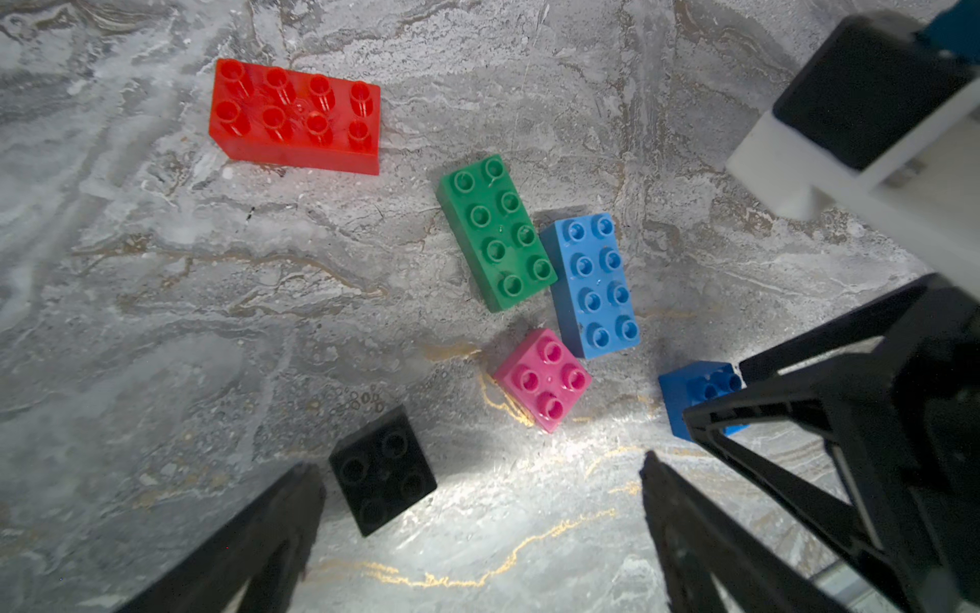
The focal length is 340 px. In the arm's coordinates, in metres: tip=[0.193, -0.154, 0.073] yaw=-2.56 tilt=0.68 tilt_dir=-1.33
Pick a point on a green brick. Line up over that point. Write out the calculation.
Green brick: pixel (495, 234)
Going straight down, the gripper lands at: (445, 432)
Offset right in the picture ≈ 0.019 m
Offset up in the picture ≈ 0.083 m
Picture right, in the arm's axes = (cos(yaw), sin(yaw)) = (cos(-2.56), sin(-2.56)) = (-0.836, -0.549)
Picture up, in the arm's axes = (-sin(yaw), cos(yaw)) = (0.549, -0.836)
Move = offset right * picture right + offset up * picture up = 0.019 * (-0.836, -0.549) + 0.083 * (0.549, -0.836) = (0.030, -0.080) m
New position = tip + move = (0.193, -0.154) + (0.030, -0.080) = (0.223, -0.234) m
Length of the move = sqrt(0.030^2 + (-0.080)^2) = 0.085 m
Lined up before moving (within 0.02 m)? 0.085 >= 0.02, so no
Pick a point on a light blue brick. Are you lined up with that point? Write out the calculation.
Light blue brick: pixel (593, 284)
Going straight down, the gripper lands at: (445, 432)
Offset right in the picture ≈ 0.068 m
Offset up in the picture ≈ 0.064 m
Picture right, in the arm's axes = (cos(yaw), sin(yaw)) = (cos(-2.56), sin(-2.56)) = (-0.836, -0.549)
Picture up, in the arm's axes = (-sin(yaw), cos(yaw)) = (0.549, -0.836)
Move = offset right * picture right + offset up * picture up = 0.068 * (-0.836, -0.549) + 0.064 * (0.549, -0.836) = (-0.022, -0.091) m
New position = tip + move = (0.193, -0.154) + (-0.022, -0.091) = (0.171, -0.245) m
Length of the move = sqrt((-0.022)^2 + (-0.091)^2) = 0.094 m
Lined up (within 0.02 m)? 0.094 >= 0.02, so no
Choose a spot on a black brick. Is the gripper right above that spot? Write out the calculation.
Black brick: pixel (382, 473)
Going straight down, the gripper lands at: (445, 432)
Offset right in the picture ≈ -0.027 m
Offset up in the picture ≈ -0.008 m
Picture right, in the arm's axes = (cos(yaw), sin(yaw)) = (cos(-2.56), sin(-2.56)) = (-0.836, -0.549)
Picture up, in the arm's axes = (-sin(yaw), cos(yaw)) = (0.549, -0.836)
Move = offset right * picture right + offset up * picture up = -0.027 * (-0.836, -0.549) + (-0.008) * (0.549, -0.836) = (0.018, 0.022) m
New position = tip + move = (0.193, -0.154) + (0.018, 0.022) = (0.211, -0.132) m
Length of the move = sqrt(0.018^2 + 0.022^2) = 0.028 m
Lined up (within 0.02 m)? 0.028 >= 0.02, so no
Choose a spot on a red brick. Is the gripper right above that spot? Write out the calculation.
Red brick: pixel (296, 116)
Going straight down, the gripper lands at: (445, 432)
Offset right in the picture ≈ -0.068 m
Offset up in the picture ≈ 0.125 m
Picture right, in the arm's axes = (cos(yaw), sin(yaw)) = (cos(-2.56), sin(-2.56)) = (-0.836, -0.549)
Picture up, in the arm's axes = (-sin(yaw), cos(yaw)) = (0.549, -0.836)
Move = offset right * picture right + offset up * picture up = -0.068 * (-0.836, -0.549) + 0.125 * (0.549, -0.836) = (0.125, -0.067) m
New position = tip + move = (0.193, -0.154) + (0.125, -0.067) = (0.318, -0.221) m
Length of the move = sqrt(0.125^2 + (-0.067)^2) = 0.142 m
Lined up (within 0.02 m)? 0.142 >= 0.02, so no
